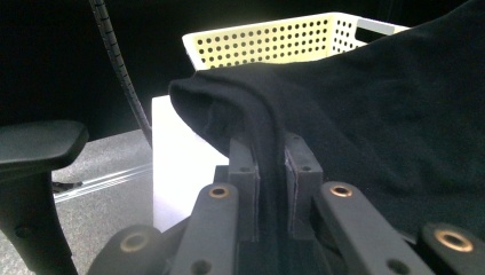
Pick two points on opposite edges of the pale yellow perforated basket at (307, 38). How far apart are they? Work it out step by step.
Real size ≈ 29.9 cm
Edges: (190, 56), (397, 25)
Size in pixels = sqrt((397 - 190)^2 + (56 - 25)^2) = 209 px
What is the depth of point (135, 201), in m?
1.150
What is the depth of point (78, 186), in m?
1.256
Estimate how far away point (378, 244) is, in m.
0.051
